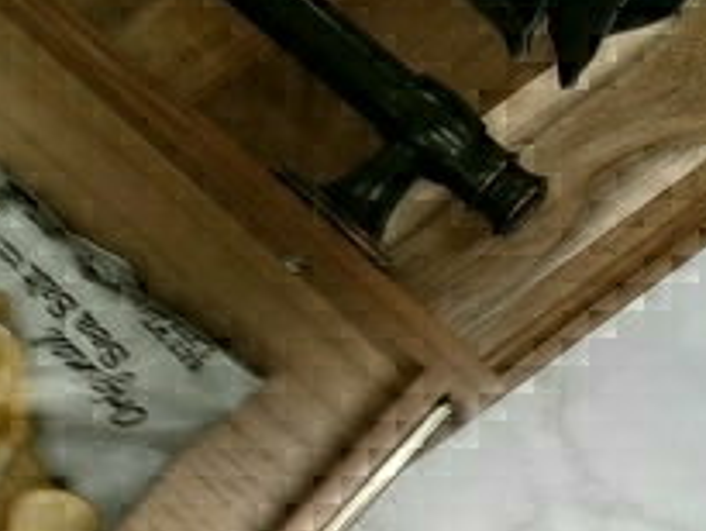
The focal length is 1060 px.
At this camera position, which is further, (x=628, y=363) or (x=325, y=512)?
(x=628, y=363)

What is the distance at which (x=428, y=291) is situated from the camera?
400mm

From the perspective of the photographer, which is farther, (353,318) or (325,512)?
(353,318)

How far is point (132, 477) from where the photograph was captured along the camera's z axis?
14.13 inches

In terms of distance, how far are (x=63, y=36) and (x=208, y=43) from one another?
92 mm

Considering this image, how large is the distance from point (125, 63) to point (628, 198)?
19.4 cm

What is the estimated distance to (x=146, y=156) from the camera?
39.2 centimetres

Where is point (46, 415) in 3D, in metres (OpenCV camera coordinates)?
(-0.096, 0.047, 0.333)

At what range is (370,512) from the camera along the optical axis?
1.317ft

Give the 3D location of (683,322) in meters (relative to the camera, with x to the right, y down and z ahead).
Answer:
(0.126, 0.022, 0.408)

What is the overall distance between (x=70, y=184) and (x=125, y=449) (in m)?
0.103

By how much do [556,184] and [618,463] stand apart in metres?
0.107

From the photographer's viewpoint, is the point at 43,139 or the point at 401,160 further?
the point at 43,139

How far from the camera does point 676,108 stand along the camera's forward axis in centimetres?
40.6

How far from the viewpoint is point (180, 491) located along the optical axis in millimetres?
374

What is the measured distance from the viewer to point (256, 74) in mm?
419

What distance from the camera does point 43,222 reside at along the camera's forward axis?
35.6cm

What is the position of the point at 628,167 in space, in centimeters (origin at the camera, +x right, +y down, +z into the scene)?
(10.5, -3.7, 40.5)

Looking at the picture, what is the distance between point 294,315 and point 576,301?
0.351ft

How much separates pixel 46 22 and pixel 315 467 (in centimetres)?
17.4

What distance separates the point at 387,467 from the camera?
302 millimetres
